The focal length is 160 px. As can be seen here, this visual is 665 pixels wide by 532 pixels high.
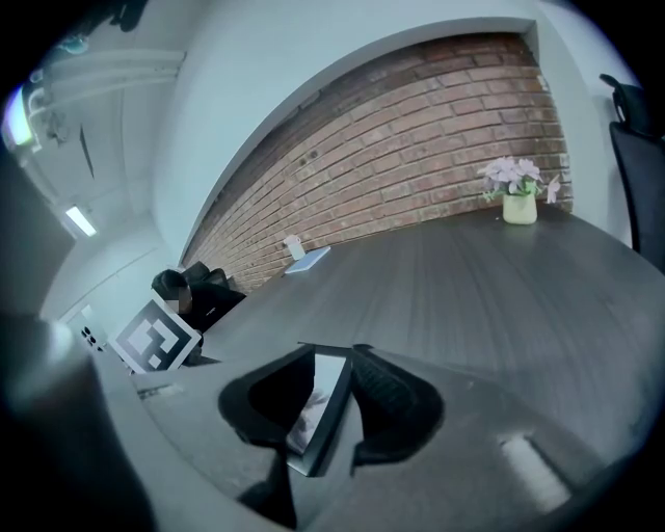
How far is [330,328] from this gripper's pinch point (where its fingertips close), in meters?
0.179

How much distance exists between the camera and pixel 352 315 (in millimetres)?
285

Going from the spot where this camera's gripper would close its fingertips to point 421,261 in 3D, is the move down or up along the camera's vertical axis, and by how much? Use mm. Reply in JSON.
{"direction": "up", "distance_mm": 65}

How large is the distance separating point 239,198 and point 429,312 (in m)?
1.271

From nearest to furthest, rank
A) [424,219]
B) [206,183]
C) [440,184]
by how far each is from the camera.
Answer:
[440,184] → [424,219] → [206,183]

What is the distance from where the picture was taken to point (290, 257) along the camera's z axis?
1.042 metres

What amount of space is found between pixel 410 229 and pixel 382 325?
463 mm

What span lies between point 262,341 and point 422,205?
2.287 ft

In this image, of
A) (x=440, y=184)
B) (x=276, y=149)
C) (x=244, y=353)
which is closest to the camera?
(x=244, y=353)

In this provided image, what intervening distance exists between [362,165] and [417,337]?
64.5 centimetres

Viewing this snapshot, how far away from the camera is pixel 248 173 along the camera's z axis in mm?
845

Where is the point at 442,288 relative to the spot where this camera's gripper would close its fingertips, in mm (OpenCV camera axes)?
(196, -14, 136)

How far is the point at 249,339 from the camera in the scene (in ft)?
1.109

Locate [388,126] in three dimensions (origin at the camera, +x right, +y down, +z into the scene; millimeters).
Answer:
(203, -528, 458)

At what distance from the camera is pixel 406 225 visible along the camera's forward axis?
0.617m

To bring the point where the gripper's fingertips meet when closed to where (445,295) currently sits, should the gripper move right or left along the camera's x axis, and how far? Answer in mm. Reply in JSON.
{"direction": "right", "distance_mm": 190}

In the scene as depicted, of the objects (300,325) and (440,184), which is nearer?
(300,325)

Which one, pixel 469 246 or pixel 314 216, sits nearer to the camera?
pixel 469 246

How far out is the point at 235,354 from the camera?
0.975 feet

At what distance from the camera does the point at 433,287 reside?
0.256 metres

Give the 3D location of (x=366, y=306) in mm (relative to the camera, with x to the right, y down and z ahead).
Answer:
(61, 76, 292)

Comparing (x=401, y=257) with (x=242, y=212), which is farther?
(x=242, y=212)

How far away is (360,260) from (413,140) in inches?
19.30

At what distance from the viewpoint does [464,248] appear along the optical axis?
12.08 inches

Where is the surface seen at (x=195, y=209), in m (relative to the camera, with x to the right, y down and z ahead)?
(-1.269, -0.523, 1.121)

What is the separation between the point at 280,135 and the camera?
0.643 meters

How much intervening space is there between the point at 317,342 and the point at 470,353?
0.734ft
